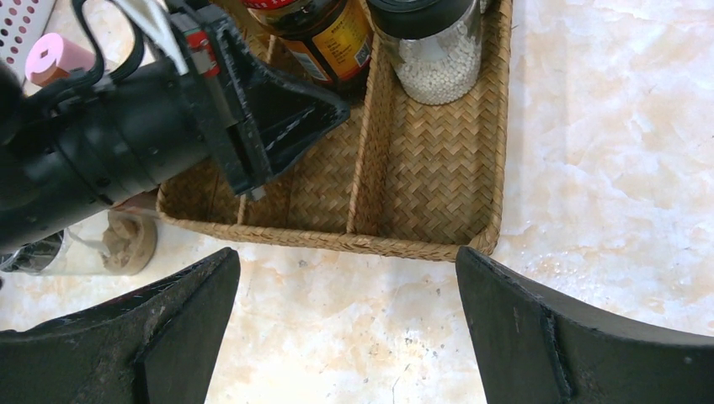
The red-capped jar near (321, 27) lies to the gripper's left.
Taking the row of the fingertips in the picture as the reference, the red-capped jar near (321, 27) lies above it.
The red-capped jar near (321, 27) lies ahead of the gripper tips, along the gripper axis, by 15.6 cm.
